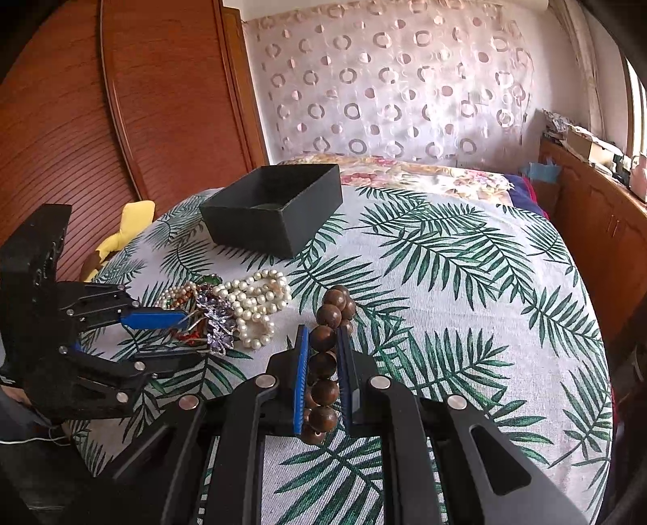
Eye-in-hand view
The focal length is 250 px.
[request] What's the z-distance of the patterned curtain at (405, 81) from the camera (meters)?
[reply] about 1.404 m
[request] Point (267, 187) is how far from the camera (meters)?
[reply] about 0.345 m
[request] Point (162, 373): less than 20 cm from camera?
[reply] yes
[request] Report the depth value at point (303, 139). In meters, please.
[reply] about 2.043 m
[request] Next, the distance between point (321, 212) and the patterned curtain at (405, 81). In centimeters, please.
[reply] about 190.1 cm
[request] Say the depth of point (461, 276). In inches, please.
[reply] about 7.6 in
